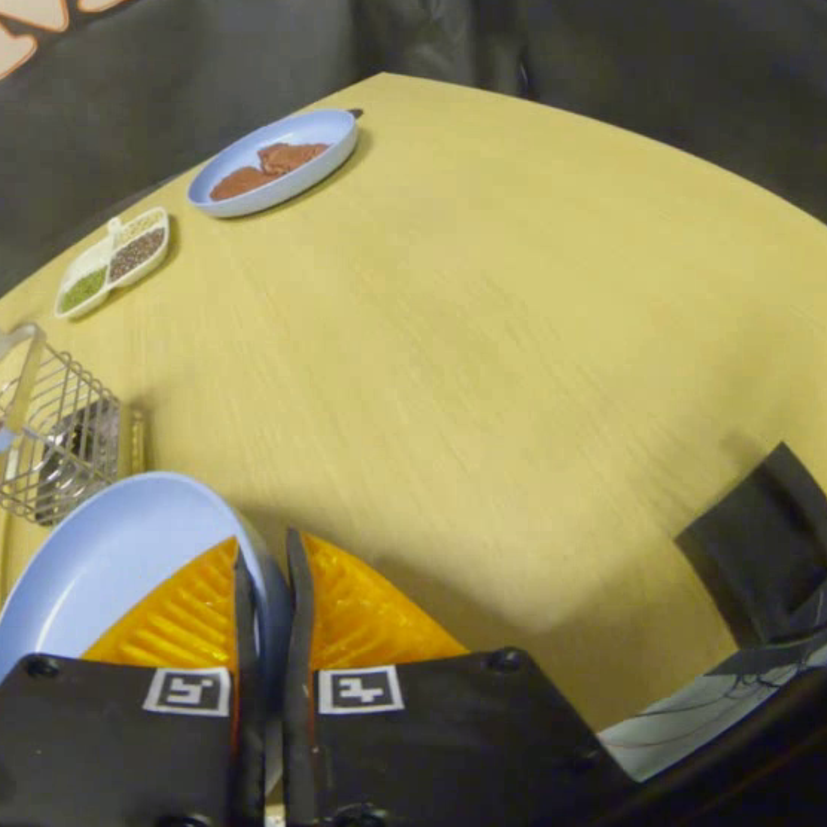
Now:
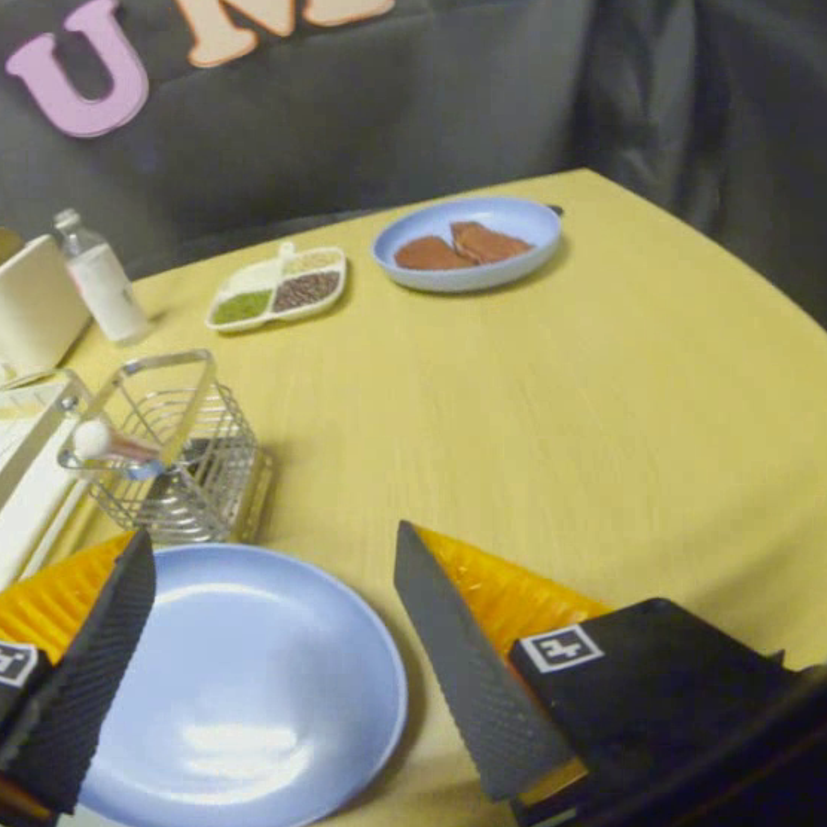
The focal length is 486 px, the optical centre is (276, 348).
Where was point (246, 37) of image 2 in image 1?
[26, 43]
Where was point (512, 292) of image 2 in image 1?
[325, 189]
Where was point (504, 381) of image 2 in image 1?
[338, 270]
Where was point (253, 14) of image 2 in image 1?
[28, 18]
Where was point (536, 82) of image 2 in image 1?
[311, 7]
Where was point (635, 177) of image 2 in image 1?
[434, 69]
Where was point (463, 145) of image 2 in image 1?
[256, 84]
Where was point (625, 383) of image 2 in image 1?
[460, 235]
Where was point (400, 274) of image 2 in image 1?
[217, 208]
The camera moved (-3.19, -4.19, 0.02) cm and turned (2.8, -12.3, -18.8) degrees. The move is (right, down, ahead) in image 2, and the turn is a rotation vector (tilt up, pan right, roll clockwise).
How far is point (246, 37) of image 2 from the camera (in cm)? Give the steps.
In image 1: (26, 43)
Lens distortion: too large to triangulate
Depth ~ 61.5 cm
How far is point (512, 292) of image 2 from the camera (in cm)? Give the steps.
In image 1: (325, 189)
Lens distortion: too large to triangulate
Depth ~ 37.5 cm
